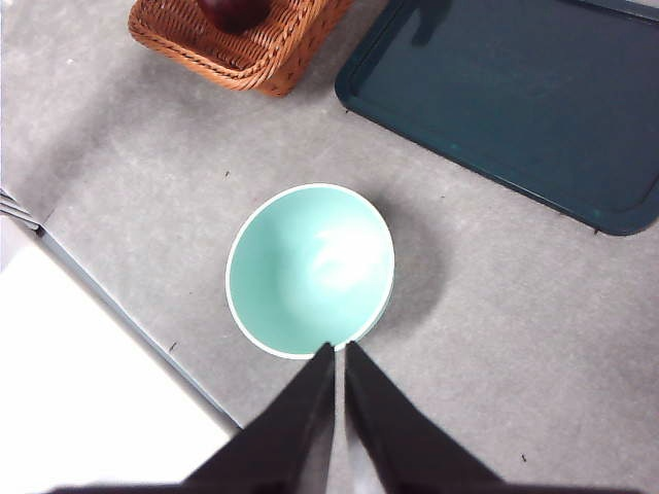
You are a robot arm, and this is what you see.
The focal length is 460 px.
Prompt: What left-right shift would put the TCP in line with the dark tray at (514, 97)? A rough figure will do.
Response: Right by 13 cm.

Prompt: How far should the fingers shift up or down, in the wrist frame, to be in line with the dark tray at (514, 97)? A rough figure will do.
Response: Up by 5 cm.

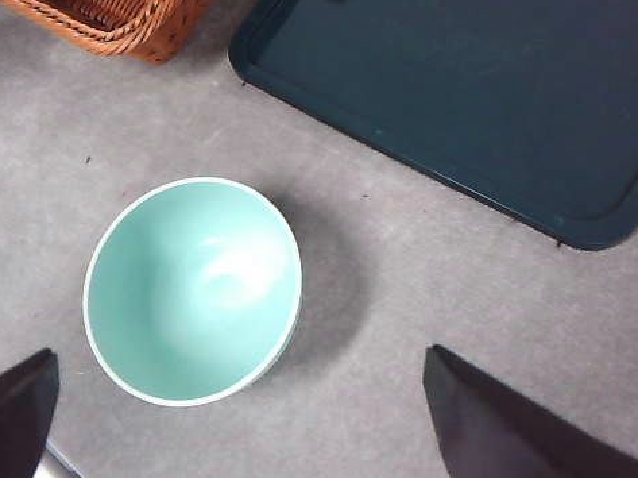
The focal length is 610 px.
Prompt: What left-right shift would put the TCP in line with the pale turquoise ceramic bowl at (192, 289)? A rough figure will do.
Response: Left by 3 cm.

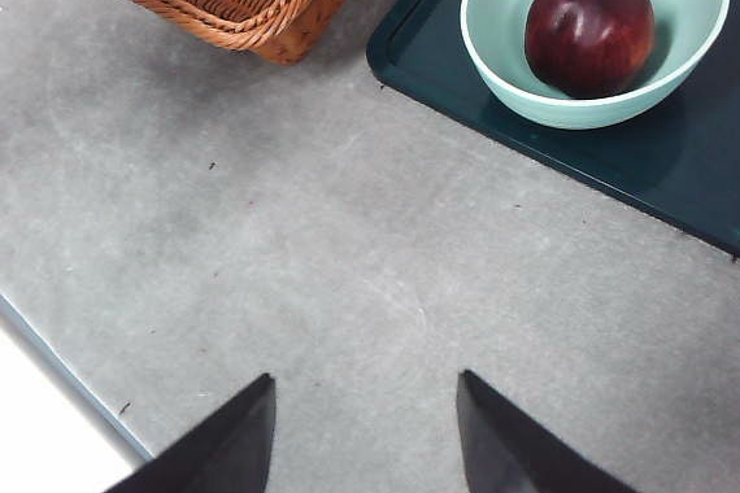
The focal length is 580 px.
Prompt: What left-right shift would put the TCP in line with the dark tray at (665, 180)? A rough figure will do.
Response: Right by 15 cm.

